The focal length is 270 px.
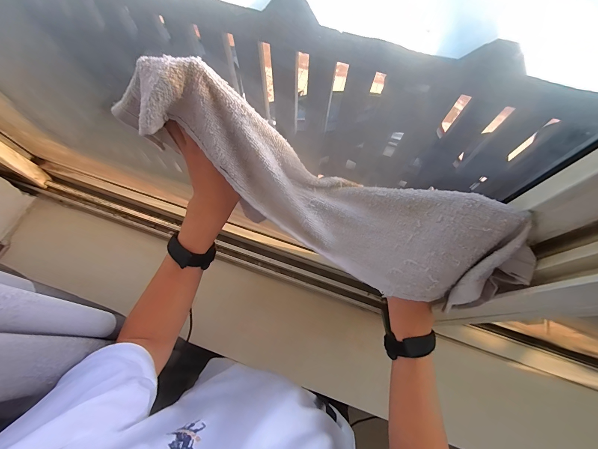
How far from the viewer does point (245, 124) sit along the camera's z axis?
282mm

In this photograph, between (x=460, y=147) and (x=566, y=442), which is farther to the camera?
(x=566, y=442)

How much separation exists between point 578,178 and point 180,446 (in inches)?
16.16

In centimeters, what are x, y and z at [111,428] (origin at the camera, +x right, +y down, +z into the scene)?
(-17.2, 18.8, 24.7)

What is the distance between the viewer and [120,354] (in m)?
0.330

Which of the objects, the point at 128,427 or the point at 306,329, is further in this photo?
the point at 306,329

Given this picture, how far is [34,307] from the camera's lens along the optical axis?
285 mm

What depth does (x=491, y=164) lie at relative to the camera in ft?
1.004

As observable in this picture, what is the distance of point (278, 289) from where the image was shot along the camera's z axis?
73.7cm

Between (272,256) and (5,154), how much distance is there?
28.39 inches

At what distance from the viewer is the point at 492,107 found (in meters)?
0.284

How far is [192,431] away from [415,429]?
0.288m

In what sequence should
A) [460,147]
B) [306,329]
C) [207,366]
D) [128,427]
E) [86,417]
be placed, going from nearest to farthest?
[86,417]
[128,427]
[460,147]
[207,366]
[306,329]

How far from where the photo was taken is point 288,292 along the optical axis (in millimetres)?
738

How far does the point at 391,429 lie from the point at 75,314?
46.0cm

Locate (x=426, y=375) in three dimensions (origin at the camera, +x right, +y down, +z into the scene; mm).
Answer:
(174, 206, 368)

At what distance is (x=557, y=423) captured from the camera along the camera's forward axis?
97.9 centimetres

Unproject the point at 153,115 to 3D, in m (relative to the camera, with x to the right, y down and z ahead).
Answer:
(-0.154, -0.115, 0.285)

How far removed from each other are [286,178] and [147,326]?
283mm

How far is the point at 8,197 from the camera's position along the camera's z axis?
28.31 inches

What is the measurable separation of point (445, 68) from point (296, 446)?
1.438 feet

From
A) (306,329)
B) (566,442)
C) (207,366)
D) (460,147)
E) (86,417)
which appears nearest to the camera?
(86,417)

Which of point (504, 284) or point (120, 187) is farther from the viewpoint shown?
point (120, 187)
